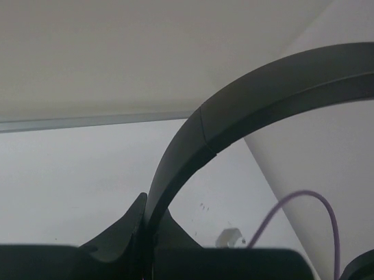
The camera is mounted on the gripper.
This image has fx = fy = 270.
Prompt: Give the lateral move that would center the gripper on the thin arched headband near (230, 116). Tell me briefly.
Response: 25 millimeters right to line up with the thin arched headband near (230, 116).

